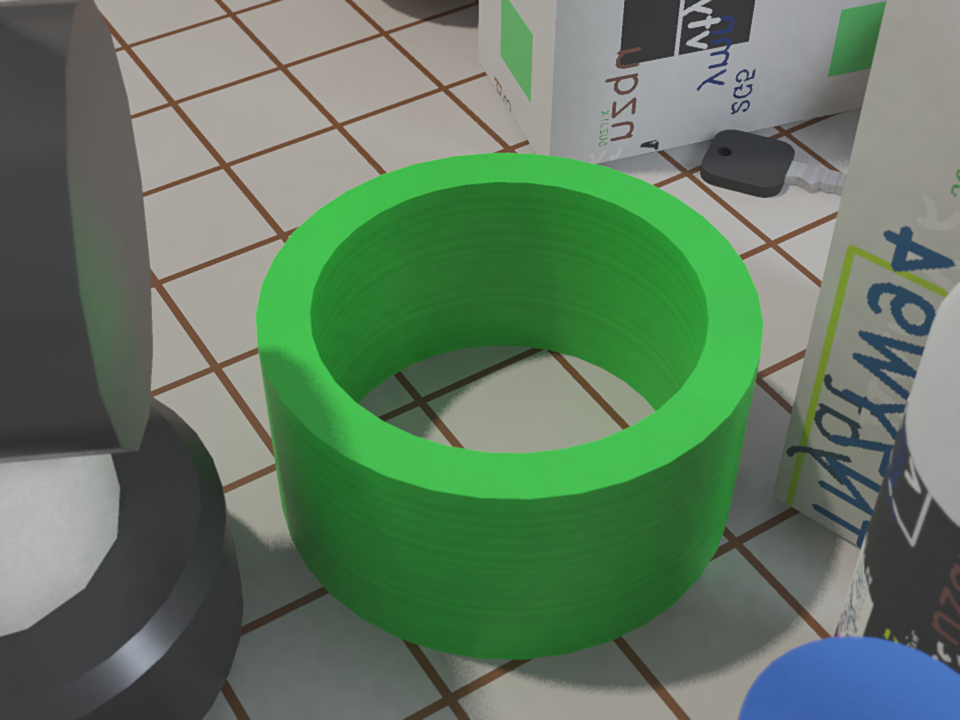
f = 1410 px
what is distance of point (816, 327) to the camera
26.3 cm.
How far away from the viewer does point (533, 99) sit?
37.5 cm.
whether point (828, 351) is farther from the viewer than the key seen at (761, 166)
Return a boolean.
False
